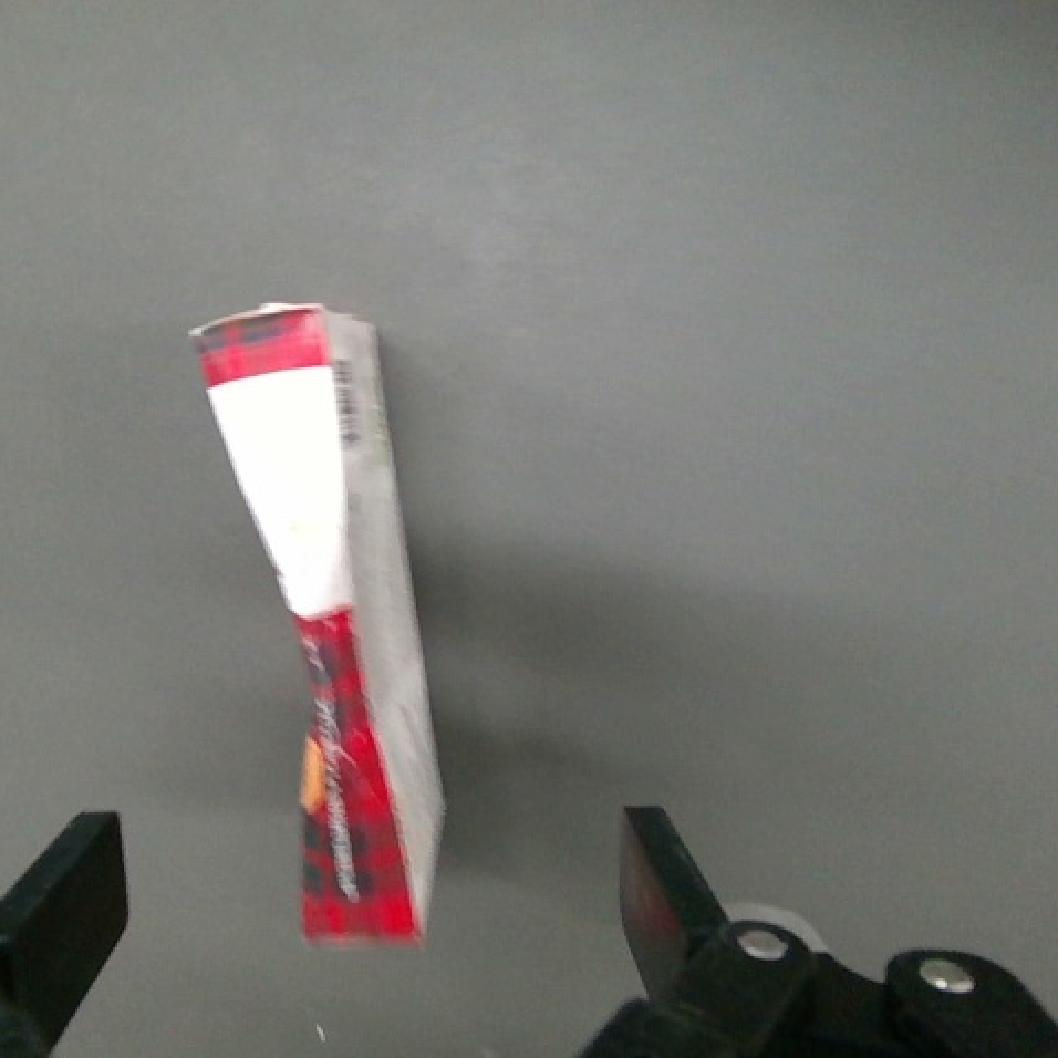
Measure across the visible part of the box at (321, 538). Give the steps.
Actual span ≈ 21.2 cm
Edge pixels: (278, 304), (397, 939)
Apparent span = sqrt((397 - 278)^2 + (939 - 304)^2) = 646 px
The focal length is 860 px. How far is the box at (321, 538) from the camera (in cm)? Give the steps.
Depth = focal length * actual span / apparent span = 860 * 21.2 / 646 = 28.2 cm
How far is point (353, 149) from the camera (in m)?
0.34
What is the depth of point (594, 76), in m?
0.33
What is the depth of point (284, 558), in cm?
27.0
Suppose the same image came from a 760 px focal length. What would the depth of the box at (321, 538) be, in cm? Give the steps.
Depth = focal length * actual span / apparent span = 760 * 21.2 / 646 = 24.9 cm
